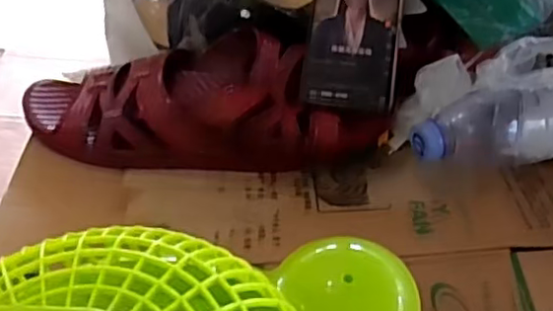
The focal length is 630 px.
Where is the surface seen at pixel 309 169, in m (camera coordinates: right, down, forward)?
(0.027, 0.011, 0.528)

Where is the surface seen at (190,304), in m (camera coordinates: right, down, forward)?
(-0.035, 0.062, 0.275)

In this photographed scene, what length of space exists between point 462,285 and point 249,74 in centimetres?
23.6

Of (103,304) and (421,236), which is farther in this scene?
(421,236)

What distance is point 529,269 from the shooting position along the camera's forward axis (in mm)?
430

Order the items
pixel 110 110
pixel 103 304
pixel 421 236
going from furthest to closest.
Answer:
pixel 110 110, pixel 421 236, pixel 103 304

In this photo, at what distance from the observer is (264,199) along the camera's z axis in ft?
1.644

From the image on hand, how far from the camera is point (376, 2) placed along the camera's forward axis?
0.516 meters

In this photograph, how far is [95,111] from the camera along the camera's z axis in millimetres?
520

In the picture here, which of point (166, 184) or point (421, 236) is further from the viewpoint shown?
point (166, 184)

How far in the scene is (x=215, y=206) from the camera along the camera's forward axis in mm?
495

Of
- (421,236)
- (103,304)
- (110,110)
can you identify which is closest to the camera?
(103,304)

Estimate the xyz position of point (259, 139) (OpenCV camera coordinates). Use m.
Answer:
(-0.013, -0.013, 0.505)

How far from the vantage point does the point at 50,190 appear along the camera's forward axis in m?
0.495

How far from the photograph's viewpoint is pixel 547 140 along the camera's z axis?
1.605 ft

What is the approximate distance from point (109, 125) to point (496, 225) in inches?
12.01

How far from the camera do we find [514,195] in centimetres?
48.7

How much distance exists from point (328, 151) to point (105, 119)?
0.174 m

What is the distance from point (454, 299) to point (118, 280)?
238 mm

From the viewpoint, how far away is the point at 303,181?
516 mm

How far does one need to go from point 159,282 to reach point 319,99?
25.9cm

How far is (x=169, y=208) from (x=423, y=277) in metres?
0.196

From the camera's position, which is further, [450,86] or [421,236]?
[450,86]
